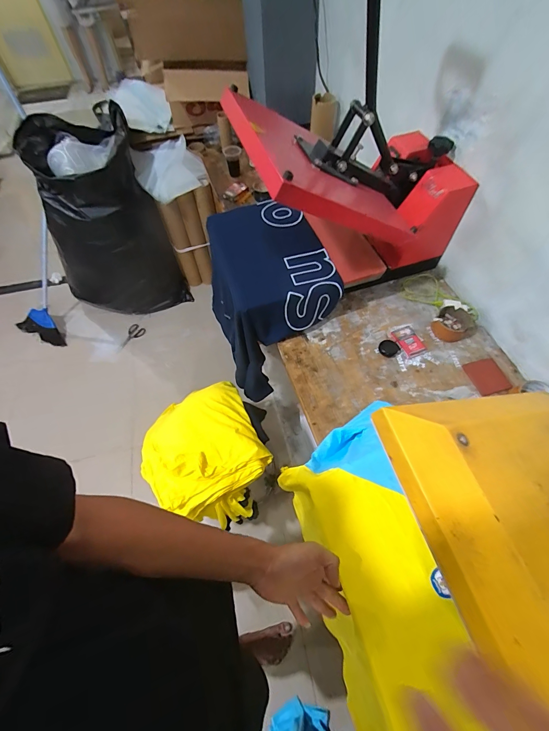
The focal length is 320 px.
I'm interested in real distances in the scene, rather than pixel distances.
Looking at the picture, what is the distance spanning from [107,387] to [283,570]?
1683 millimetres

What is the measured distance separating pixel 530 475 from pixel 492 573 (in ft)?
0.404

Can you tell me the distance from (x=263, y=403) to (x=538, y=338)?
1.117m

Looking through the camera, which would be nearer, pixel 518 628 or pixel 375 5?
pixel 518 628

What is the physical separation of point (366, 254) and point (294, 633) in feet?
4.337

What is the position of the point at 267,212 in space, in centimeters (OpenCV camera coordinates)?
(-2.1, -44.8, 94.2)

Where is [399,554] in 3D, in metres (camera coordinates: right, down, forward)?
(0.187, 0.283, 0.481)

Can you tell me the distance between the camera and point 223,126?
1509mm

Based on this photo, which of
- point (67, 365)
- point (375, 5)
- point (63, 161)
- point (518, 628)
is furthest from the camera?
point (67, 365)

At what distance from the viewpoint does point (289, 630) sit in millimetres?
1151

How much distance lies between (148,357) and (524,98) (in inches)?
71.52

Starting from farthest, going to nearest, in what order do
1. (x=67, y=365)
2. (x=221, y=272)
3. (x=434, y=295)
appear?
(x=67, y=365)
(x=221, y=272)
(x=434, y=295)

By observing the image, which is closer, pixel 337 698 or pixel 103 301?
pixel 337 698

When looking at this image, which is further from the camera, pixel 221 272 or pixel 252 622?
pixel 252 622

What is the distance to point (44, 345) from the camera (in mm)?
1857

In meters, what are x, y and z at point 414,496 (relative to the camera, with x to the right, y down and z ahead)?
(0.129, 0.121, 0.297)

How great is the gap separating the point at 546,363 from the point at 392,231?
0.471m

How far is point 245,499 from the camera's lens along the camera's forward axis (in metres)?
0.979

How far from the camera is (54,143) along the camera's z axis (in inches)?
52.38

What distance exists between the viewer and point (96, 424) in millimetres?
1762

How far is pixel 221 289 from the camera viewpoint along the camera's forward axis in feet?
3.549

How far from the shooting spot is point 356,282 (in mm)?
801

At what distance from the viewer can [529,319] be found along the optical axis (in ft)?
2.455
